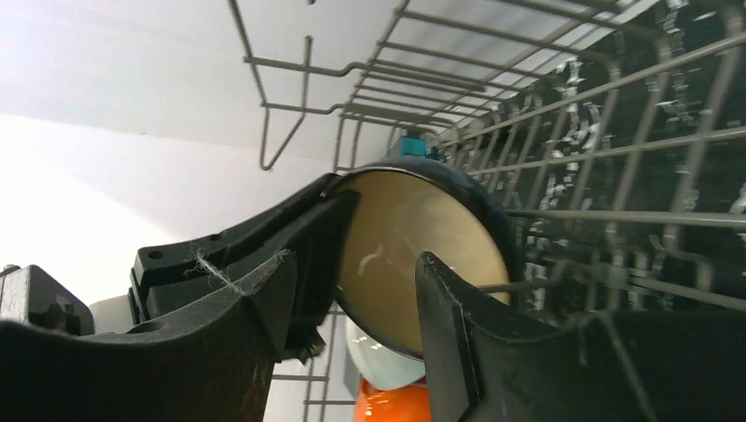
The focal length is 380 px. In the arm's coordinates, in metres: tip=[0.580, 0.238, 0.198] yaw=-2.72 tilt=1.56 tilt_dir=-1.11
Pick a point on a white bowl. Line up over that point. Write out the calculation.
White bowl: at (390, 369)
Going straight down, the gripper lands at: (703, 302)
Error right in the image ≈ -0.141 m
Error up in the image ≈ 0.000 m
Image right, in the arm's axes = (cos(yaw), sin(yaw)) = (cos(-2.72), sin(-2.72)) = (-0.912, -0.409)
Image up, in the arm's axes = (-sin(yaw), cos(yaw)) = (0.409, -0.912)
Move = error right × image right + error up × image up = -0.141 × (-0.912, -0.409) + 0.000 × (0.409, -0.912) = (0.129, 0.058) m
Goal = tip + move = (0.580, 0.238) + (0.129, 0.058) = (0.709, 0.296) m
Length of the move = √(0.129² + 0.058²) = 0.141 m
Already lined up (within 0.02 m)? 0.141 ≥ 0.02, so no
